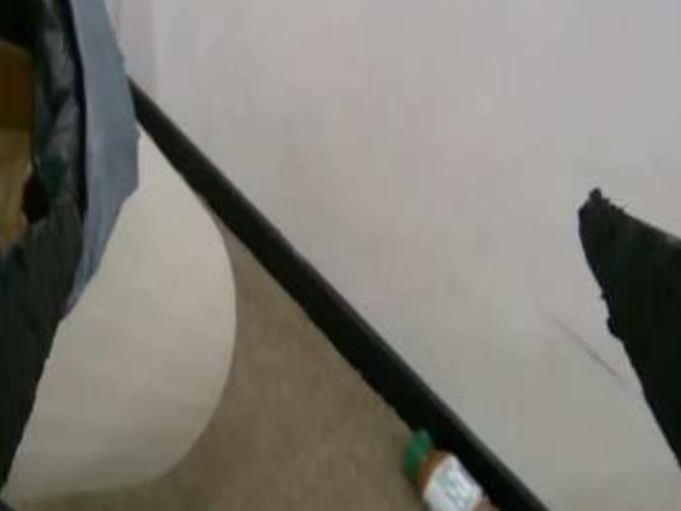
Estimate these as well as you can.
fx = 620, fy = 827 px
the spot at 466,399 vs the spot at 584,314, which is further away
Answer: The spot at 466,399.
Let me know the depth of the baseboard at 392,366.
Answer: About 77.4 cm.
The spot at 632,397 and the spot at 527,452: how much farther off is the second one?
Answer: About 9.1 cm.
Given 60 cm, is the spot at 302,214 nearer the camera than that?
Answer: No.
